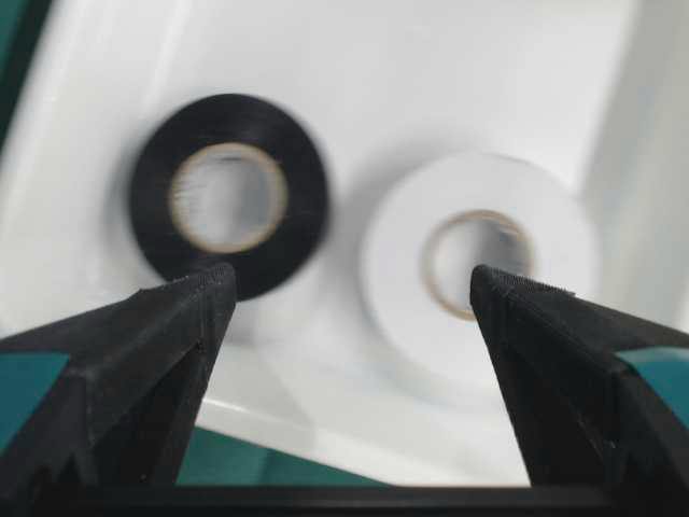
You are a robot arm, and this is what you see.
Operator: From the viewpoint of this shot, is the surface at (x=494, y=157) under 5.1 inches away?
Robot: no
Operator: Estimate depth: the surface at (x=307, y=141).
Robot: That's 9.1 inches.
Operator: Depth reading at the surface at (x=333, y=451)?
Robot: Looks like 8.8 inches.
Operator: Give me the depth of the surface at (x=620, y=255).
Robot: 9.2 inches, roughly.
